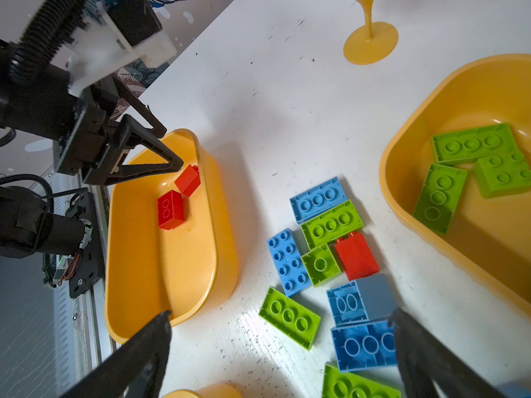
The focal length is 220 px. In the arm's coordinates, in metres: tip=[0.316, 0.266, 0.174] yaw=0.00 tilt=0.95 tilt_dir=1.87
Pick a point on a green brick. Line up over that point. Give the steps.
Green brick: pixel (295, 321)
Where the gripper would land: (338, 311)
Offset right in the image: about -0.044 m
Offset up in the image: about -0.009 m
Image right, in the arm's axes = (cos(yaw), sin(yaw)) = (cos(0.00), sin(0.00)) = (1.000, 0.000)
Image up, in the arm's axes = (-sin(yaw), cos(yaw)) = (0.000, 1.000)
Move = offset right * image right + offset up * image up = -0.044 * (1.000, 0.000) + (-0.009) * (0.000, 1.000) = (-0.044, -0.009) m
Goal = tip + move = (0.316, 0.266) + (-0.044, -0.009) = (0.272, 0.257) m
Distance to move = sqrt((-0.044)^2 + (-0.009)^2) = 0.045 m
Lined up already (within 0.02 m)? 0.045 >= 0.02, so no
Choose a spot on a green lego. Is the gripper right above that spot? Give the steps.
Green lego: pixel (444, 183)
Where the gripper would land: (338, 311)
Offset right in the image: about 0.116 m
Offset up in the image: about 0.107 m
Image right, in the arm's axes = (cos(yaw), sin(yaw)) = (cos(0.00), sin(0.00)) = (1.000, 0.000)
Image up, in the arm's axes = (-sin(yaw), cos(yaw)) = (0.000, 1.000)
Move = offset right * image right + offset up * image up = 0.116 * (1.000, 0.000) + 0.107 * (0.000, 1.000) = (0.116, 0.107) m
Goal = tip + move = (0.316, 0.266) + (0.116, 0.107) = (0.432, 0.373) m
Distance to move = sqrt(0.116^2 + 0.107^2) = 0.158 m
Lined up (within 0.02 m)? 0.158 >= 0.02, so no
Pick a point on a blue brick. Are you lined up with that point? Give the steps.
Blue brick: pixel (327, 195)
Where the gripper would land: (338, 311)
Offset right in the image: about 0.000 m
Offset up in the image: about 0.118 m
Image right, in the arm's axes = (cos(yaw), sin(yaw)) = (cos(0.00), sin(0.00)) = (1.000, 0.000)
Image up, in the arm's axes = (-sin(yaw), cos(yaw)) = (0.000, 1.000)
Move = offset right * image right + offset up * image up = 0.000 * (1.000, 0.000) + 0.118 * (0.000, 1.000) = (0.000, 0.118) m
Goal = tip + move = (0.316, 0.266) + (0.000, 0.118) = (0.316, 0.384) m
Distance to move = sqrt(0.000^2 + 0.118^2) = 0.118 m
Lined up (within 0.02 m)? 0.118 >= 0.02, so no
